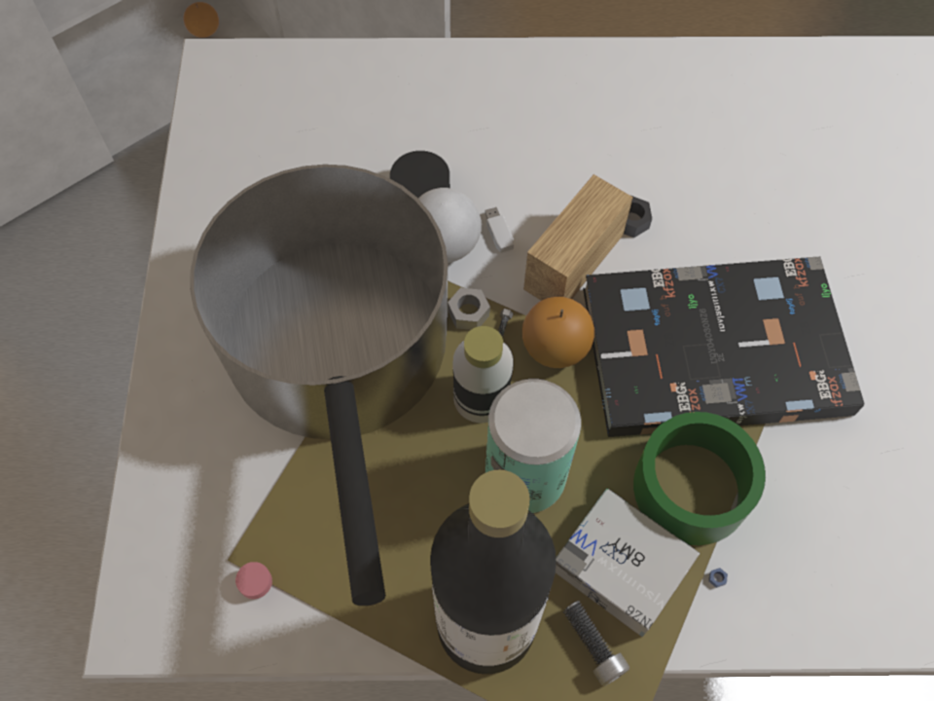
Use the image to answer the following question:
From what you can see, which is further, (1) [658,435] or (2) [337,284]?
(2) [337,284]

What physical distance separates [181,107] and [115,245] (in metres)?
0.929

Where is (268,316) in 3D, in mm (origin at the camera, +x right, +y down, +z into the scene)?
(-176, -30, 878)

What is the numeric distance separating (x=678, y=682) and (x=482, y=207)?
0.900 m

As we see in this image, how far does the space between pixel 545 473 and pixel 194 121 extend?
0.528 m

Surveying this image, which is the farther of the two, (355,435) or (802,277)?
(802,277)

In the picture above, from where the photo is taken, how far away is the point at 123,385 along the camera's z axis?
171.6cm

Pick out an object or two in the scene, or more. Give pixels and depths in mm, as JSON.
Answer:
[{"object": "block", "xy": [577, 240], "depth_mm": 848}, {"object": "can", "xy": [534, 437], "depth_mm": 701}]

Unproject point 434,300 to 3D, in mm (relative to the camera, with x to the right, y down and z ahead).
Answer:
(-29, -45, 886)

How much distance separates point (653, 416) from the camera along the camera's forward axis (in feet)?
2.675

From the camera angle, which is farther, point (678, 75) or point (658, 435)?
point (678, 75)

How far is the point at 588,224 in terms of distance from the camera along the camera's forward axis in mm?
856

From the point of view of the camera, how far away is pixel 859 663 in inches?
29.62

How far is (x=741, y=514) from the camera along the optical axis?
0.753m

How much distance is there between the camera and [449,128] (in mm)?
982

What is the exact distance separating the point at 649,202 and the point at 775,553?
346 millimetres

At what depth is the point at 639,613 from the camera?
29.04 inches

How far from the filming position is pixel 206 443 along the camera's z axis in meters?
0.831
